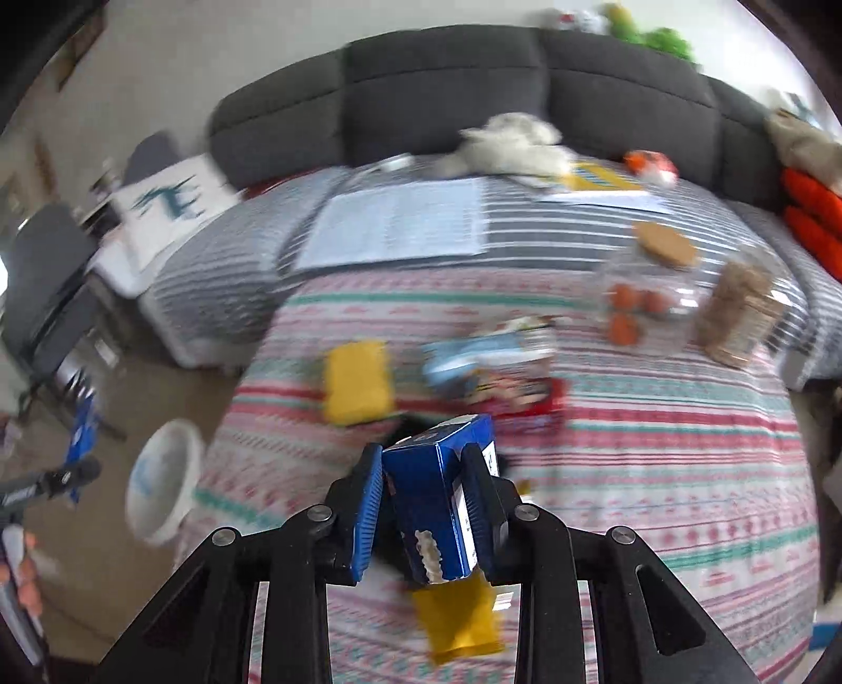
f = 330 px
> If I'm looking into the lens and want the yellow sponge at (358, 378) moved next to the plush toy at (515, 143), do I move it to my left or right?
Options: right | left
left
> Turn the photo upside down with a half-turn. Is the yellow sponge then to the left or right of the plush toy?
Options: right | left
right
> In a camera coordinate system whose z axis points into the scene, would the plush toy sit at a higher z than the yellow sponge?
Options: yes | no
yes
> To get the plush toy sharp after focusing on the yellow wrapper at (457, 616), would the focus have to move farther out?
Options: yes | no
yes
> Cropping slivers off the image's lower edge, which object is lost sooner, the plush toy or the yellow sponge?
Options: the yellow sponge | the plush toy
the yellow sponge
